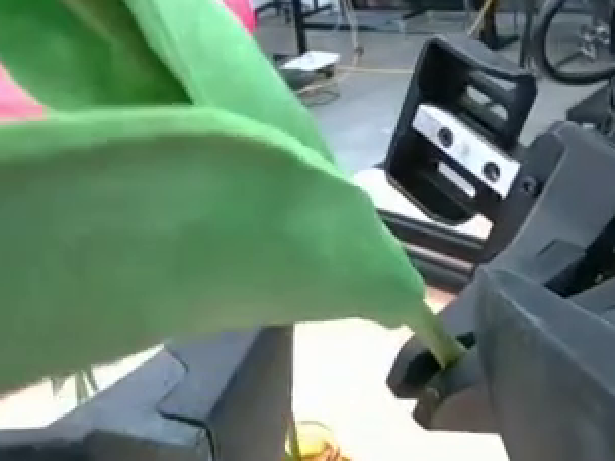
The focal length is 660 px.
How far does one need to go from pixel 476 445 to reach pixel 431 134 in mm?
299

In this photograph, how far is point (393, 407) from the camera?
1.595ft

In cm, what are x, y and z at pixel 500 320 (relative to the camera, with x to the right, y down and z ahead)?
(2.7, 1.2, 9.2)

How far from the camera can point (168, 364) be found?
0.236 feet

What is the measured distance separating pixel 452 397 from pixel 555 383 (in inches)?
1.65

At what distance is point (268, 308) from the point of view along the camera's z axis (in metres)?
0.073

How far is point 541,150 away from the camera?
0.169 m

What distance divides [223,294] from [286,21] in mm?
5537

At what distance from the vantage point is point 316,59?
4.569m

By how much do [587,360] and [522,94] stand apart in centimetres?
13.9

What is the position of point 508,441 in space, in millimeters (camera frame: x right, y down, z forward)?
(28, 29, 93)

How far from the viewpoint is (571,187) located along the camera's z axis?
15.4cm

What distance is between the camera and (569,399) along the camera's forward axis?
74 millimetres

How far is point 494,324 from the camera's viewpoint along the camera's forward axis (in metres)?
0.095

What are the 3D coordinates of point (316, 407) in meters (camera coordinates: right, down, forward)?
(0.007, 0.131, 0.498)

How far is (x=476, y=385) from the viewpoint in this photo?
116 millimetres
